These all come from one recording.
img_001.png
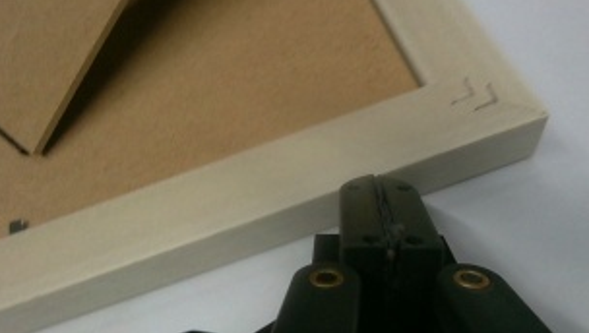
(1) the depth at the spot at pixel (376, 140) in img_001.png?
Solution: Close to 11.4 centimeters.
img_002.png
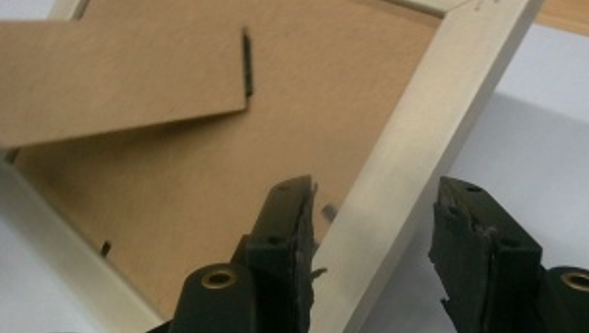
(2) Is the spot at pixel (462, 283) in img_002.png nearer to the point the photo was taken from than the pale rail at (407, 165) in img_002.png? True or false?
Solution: true
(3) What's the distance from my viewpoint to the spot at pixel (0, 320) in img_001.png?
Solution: Maybe 11.5 centimeters.
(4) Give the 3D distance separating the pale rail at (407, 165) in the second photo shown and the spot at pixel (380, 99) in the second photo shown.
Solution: Straight line: 2.8 centimeters.
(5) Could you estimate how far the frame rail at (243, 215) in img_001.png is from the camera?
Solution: That's 10.8 centimeters.
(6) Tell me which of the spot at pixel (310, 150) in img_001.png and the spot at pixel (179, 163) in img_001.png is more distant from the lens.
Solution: I'd go with the spot at pixel (179, 163) in img_001.png.
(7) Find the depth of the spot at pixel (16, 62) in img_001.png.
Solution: I'd say 18.8 centimeters.
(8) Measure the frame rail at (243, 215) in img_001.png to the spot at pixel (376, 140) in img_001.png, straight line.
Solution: Somewhere around 4.1 centimeters.
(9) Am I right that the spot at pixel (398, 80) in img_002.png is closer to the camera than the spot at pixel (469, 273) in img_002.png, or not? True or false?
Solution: false
